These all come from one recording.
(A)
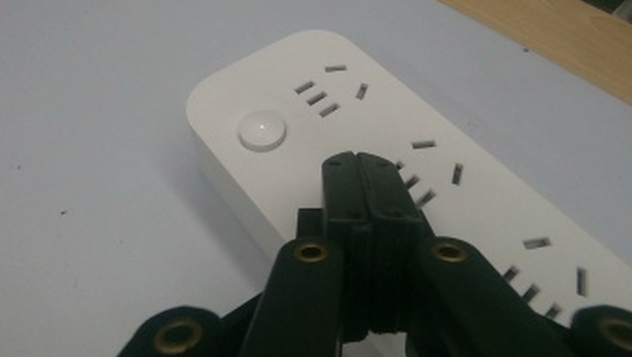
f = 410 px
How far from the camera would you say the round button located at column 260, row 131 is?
12.7 cm
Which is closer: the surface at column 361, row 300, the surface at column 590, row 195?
the surface at column 361, row 300
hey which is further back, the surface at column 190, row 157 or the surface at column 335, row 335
the surface at column 190, row 157
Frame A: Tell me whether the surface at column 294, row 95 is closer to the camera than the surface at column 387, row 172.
no
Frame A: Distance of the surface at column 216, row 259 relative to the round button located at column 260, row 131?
4.8 cm
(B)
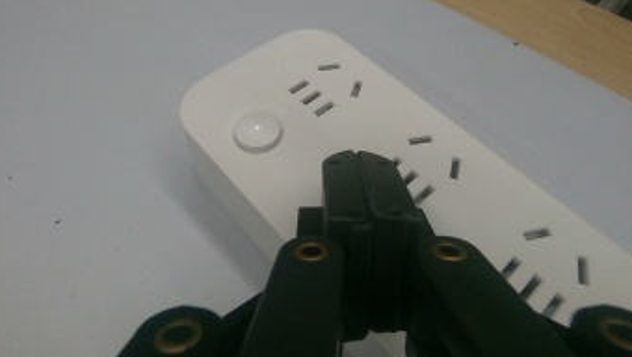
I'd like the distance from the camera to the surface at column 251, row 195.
11.5 cm
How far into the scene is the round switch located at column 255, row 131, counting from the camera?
12.6 cm
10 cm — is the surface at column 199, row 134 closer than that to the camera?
no
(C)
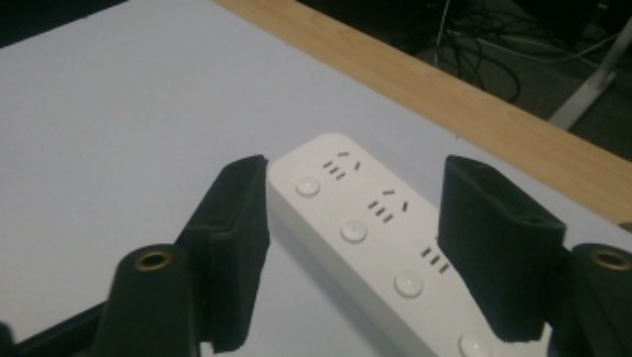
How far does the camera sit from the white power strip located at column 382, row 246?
22.9 cm
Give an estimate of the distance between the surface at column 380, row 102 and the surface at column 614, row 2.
178.3 cm
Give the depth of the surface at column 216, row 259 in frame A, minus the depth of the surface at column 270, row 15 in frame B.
-6.9 cm
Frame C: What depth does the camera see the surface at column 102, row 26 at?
43.3 cm
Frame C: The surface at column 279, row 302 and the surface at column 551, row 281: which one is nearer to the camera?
the surface at column 551, row 281
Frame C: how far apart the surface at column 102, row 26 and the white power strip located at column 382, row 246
39.7 cm
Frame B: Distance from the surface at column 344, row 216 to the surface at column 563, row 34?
23.8 cm
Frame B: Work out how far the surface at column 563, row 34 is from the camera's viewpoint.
24.0 cm
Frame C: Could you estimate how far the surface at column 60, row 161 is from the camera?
30.5 cm
